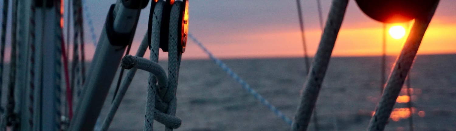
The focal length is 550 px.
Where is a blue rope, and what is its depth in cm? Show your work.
Position in the image: (242, 82)
Opposite edges: (188, 35), (290, 124)
Size in pixels = sqrt((290 - 188)^2 + (124 - 35)^2) = 135 px
Physical size: about 36.0 cm
Depth = focal length * physical size / size in pixels = 550 * 36.0 / 135 = 146.7 cm
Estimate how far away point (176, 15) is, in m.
0.843
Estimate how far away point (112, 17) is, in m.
0.934
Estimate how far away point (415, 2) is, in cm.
74.1
